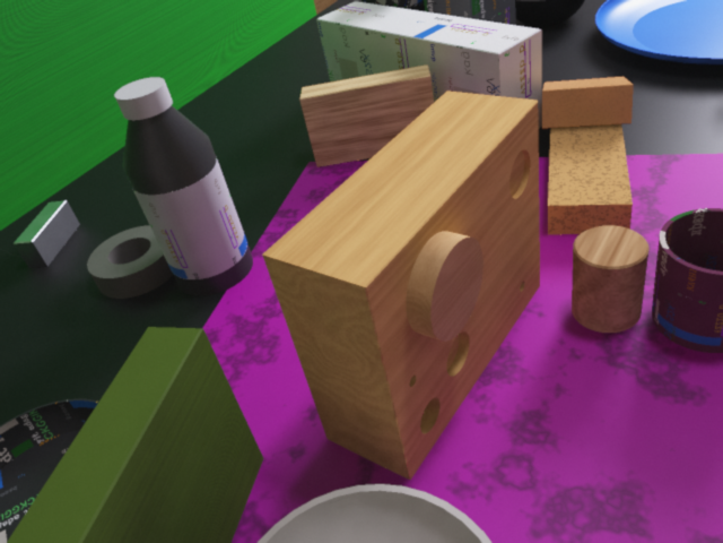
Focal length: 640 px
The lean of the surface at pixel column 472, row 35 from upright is 90 deg.
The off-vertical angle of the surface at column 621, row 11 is 71 deg.
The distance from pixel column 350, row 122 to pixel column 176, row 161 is 18.7 cm.
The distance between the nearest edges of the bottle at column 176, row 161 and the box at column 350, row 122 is 11.6 cm.
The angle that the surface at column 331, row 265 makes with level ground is 0 deg.
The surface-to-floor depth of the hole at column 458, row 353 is 0.6 cm.
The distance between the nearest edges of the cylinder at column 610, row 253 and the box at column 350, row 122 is 21.4 cm.
